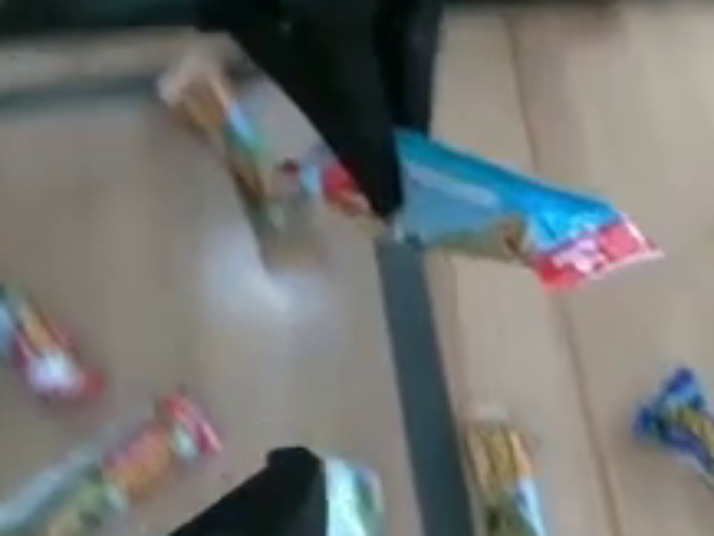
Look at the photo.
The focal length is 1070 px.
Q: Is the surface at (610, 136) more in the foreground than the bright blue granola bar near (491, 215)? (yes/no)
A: No
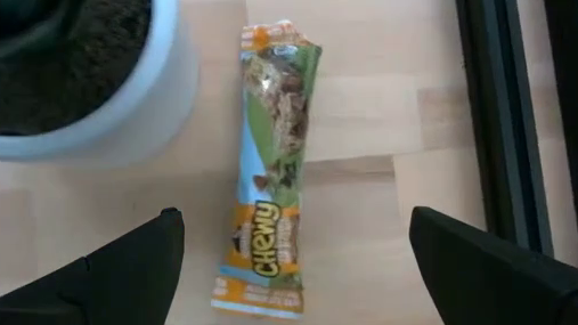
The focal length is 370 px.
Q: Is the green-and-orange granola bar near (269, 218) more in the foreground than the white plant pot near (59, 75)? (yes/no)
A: No
